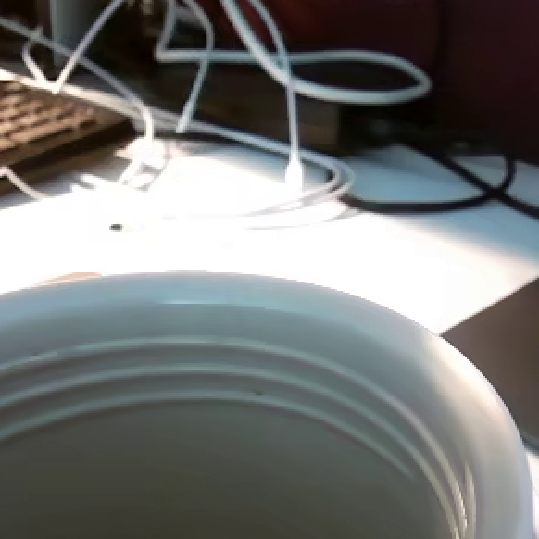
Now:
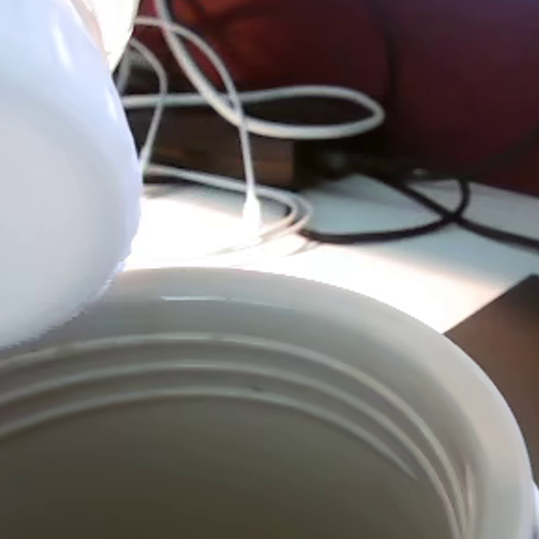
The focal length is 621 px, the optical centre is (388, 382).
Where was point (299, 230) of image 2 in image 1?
[340, 196]
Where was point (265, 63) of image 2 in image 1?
[313, 25]
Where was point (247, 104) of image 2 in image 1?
[295, 64]
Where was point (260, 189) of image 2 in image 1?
[303, 153]
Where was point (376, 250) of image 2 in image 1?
[417, 223]
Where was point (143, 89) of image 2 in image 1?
[188, 44]
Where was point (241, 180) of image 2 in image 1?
[285, 142]
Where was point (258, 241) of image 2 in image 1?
[299, 204]
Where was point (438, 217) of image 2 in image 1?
[480, 192]
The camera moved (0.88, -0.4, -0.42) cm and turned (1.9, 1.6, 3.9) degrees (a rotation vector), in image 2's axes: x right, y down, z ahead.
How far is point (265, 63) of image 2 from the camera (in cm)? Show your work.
Same point in image 1: (313, 25)
Lens distortion: small
Corrected for the turn = (313, 25) rotated by (-1.9, -1.6, -3.9) degrees = (274, 57)
Shift in x = 274 - 265 = 9 px, too small to triangulate
Depth ~ 60.0 cm
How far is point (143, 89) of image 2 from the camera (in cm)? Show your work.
Same point in image 1: (188, 44)
Lens distortion: small
Corrected for the turn = (188, 44) rotated by (-1.9, -1.6, -3.9) degrees = (150, 82)
Shift in x = 150 - 143 = 7 px, too small to triangulate
Depth ~ 54.5 cm
